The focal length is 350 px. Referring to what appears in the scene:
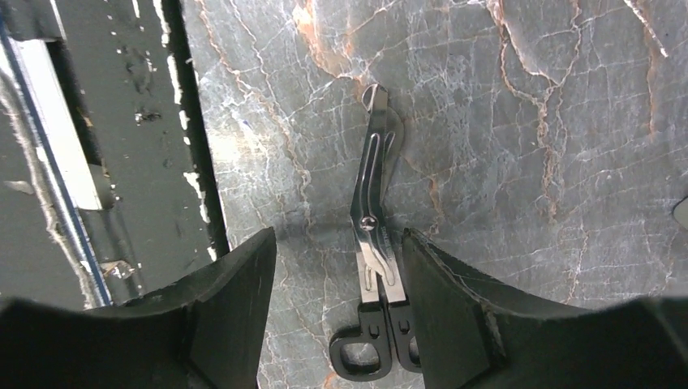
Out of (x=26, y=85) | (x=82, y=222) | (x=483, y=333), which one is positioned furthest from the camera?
(x=82, y=222)

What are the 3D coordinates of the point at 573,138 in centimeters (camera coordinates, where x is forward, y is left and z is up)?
(13.5, -9.0, 2.2)

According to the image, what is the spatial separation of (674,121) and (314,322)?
0.566 feet

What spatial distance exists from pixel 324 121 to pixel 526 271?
0.113 m

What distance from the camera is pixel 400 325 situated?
17.0 centimetres

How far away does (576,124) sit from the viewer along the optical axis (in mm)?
133

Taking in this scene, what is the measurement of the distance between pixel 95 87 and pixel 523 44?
0.161m

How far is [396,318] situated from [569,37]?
134mm

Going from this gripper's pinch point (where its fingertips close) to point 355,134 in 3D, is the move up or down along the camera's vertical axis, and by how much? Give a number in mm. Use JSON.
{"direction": "up", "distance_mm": 41}

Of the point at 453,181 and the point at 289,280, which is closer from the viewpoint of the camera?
the point at 453,181

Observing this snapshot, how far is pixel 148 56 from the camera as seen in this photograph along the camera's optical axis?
130 millimetres

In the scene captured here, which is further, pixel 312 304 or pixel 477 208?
pixel 312 304

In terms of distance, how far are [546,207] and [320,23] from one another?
0.383 ft

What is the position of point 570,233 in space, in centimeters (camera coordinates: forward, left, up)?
(15.1, -9.9, -1.7)

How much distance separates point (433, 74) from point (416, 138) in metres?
0.025

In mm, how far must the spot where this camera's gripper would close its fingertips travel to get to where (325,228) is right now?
8

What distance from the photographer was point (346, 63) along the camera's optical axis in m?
0.129

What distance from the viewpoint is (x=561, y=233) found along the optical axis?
151 millimetres

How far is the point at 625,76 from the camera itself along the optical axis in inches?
4.96

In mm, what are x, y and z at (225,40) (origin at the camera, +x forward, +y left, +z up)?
(127, 43, 57)

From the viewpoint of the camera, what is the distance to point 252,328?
0.356 ft

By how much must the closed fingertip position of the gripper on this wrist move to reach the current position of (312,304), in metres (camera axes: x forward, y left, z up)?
(0.021, 0.013, -0.036)

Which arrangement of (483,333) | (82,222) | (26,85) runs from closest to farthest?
(483,333) < (26,85) < (82,222)

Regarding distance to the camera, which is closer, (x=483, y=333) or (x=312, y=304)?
(x=483, y=333)

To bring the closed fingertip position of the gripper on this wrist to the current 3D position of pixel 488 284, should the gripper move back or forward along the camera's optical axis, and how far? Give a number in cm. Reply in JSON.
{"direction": "back", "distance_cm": 6.4}

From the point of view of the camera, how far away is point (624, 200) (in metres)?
0.144

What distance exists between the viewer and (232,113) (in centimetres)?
13.7
